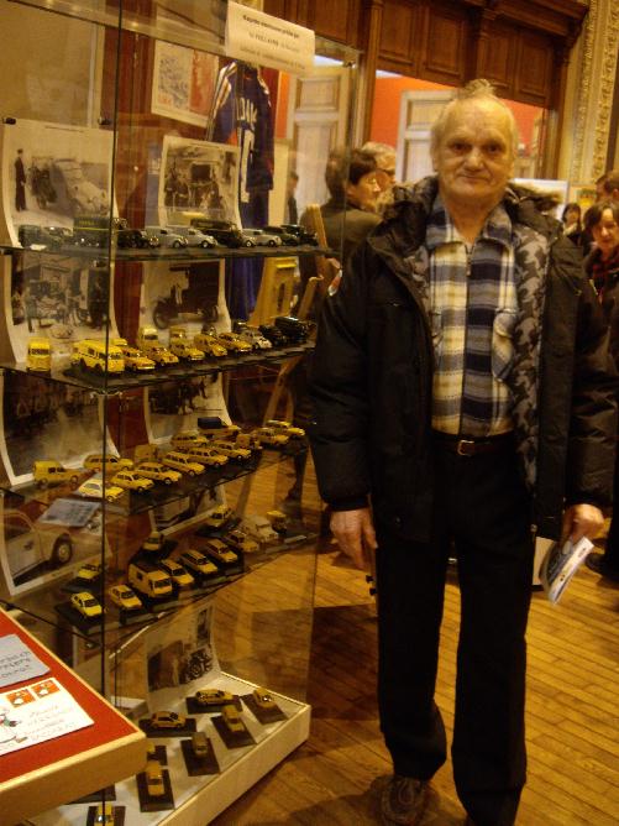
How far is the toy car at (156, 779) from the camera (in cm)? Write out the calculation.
Edges: (153, 761), (156, 797)
Real size ~ 8.1 cm
Size in pixels = sqrt((156 - 153)**2 + (797 - 761)**2) = 36 px
Focal length ~ 900 px
Distance = focal length * real size / size in pixels = 900 * 8.1 / 36 = 202.5 cm
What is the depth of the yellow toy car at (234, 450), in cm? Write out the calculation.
Edges: (212, 446), (251, 454)
Real size ~ 9.4 cm
Size in pixels = sqrt((251 - 212)**2 + (454 - 446)**2) = 40 px
Distance = focal length * real size / size in pixels = 900 * 9.4 / 40 = 211.5 cm
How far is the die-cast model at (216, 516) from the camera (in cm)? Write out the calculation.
Edges: (204, 528), (231, 508)
Real size ~ 8.4 cm
Size in pixels = sqrt((231 - 204)**2 + (528 - 508)**2) = 34 px
Distance = focal length * real size / size in pixels = 900 * 8.4 / 34 = 222.4 cm
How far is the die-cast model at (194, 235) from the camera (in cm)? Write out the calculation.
Edges: (170, 226), (211, 247)
Real size ~ 9.2 cm
Size in pixels = sqrt((211 - 170)**2 + (247 - 226)**2) = 46 px
Distance = focal length * real size / size in pixels = 900 * 9.2 / 46 = 180.0 cm
